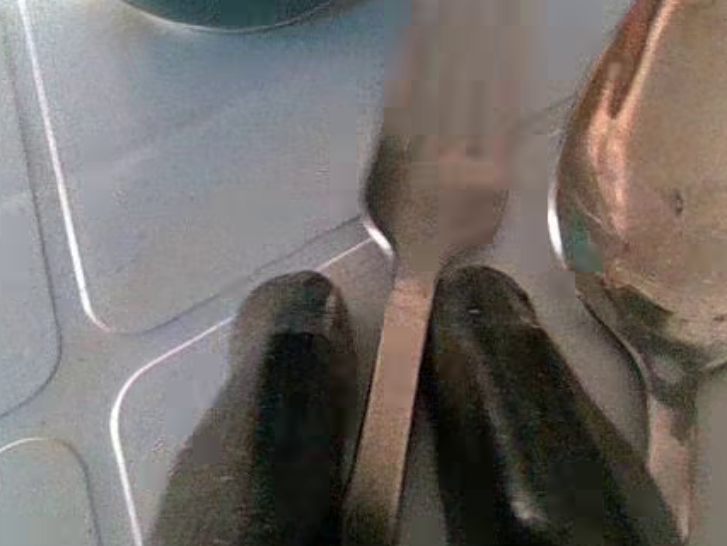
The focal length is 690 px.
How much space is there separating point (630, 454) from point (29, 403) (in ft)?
0.27

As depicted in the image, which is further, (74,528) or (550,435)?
(74,528)

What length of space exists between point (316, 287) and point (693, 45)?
2.81 inches

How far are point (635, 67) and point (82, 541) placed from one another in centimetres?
10.9

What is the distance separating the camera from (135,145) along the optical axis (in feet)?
0.40

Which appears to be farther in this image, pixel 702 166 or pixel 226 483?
pixel 702 166

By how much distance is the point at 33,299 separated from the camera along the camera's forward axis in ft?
0.34

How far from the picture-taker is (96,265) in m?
0.11

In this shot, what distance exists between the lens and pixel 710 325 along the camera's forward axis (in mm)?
99

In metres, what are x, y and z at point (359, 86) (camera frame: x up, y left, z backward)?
(0.034, 0.001, -0.124)

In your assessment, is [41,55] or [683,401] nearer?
[683,401]

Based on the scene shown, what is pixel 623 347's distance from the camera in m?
0.10

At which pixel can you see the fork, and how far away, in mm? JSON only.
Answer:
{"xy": [439, 152], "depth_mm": 115}

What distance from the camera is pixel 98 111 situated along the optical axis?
124 millimetres

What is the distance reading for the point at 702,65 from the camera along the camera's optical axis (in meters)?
0.11

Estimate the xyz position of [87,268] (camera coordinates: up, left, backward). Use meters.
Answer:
(0.001, 0.046, -0.111)

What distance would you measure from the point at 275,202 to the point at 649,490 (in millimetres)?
73

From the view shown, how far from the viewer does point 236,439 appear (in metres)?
0.07
